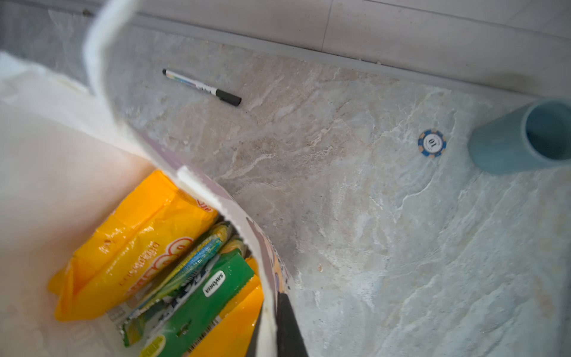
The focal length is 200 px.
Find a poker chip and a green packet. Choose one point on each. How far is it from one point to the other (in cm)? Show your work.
Poker chip: at (431, 139), depth ≈ 30.8 cm
Green packet: at (187, 319), depth ≈ 19.4 cm
Gap in the image plane ≈ 37.7 cm
Depth gap = 30.8 - 19.4 = 11.4 cm
Straight-line distance = sqrt(gap in the image plane^2 + depth gap^2) = sqrt(37.7^2 + 11.4^2) = 39.4 cm
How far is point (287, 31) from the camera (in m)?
0.335
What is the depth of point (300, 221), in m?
0.312
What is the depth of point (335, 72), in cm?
32.7
